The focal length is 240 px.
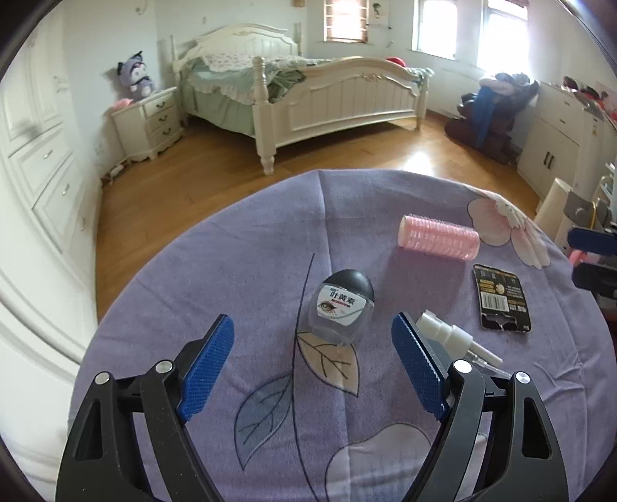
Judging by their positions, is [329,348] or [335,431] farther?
[329,348]

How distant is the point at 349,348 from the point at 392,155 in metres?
1.689

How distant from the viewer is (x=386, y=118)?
5.573 ft

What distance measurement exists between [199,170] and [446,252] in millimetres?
1639

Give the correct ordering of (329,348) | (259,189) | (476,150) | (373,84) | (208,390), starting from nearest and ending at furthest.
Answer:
(208,390) < (329,348) < (259,189) < (373,84) < (476,150)

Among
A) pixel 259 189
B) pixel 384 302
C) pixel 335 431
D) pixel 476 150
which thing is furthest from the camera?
pixel 476 150

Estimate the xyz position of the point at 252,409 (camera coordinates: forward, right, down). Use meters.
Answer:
(0.110, -0.032, 0.083)

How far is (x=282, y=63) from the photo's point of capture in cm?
98.4

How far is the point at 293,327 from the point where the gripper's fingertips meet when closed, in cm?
1.9

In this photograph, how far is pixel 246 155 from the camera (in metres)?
1.520

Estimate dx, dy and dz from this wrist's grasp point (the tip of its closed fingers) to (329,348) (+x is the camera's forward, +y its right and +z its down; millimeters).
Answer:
(5, 12, 19)

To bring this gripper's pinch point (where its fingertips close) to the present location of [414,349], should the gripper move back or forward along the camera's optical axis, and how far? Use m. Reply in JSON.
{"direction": "back", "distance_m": 0.045}

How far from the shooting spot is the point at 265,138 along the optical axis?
1.154 metres

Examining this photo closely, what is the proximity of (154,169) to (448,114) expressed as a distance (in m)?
3.376

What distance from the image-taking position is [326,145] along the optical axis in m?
1.598

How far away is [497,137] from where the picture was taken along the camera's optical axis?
5.049ft

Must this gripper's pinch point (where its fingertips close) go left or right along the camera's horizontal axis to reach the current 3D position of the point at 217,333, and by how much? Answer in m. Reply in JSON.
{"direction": "left", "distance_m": 0.040}

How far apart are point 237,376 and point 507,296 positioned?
0.215 metres

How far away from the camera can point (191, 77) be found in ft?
5.769

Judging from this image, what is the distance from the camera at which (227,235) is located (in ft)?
0.614

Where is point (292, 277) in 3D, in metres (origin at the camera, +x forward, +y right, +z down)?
(0.167, -0.013, 0.014)

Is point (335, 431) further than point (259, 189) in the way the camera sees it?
No

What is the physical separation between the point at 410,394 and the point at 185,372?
0.119 meters

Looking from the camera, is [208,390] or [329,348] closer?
[208,390]

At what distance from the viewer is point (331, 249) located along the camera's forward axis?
0.184 meters

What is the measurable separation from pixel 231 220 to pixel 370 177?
14.6 cm

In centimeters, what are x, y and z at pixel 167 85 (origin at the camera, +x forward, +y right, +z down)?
(181.6, -162.0, -196.9)
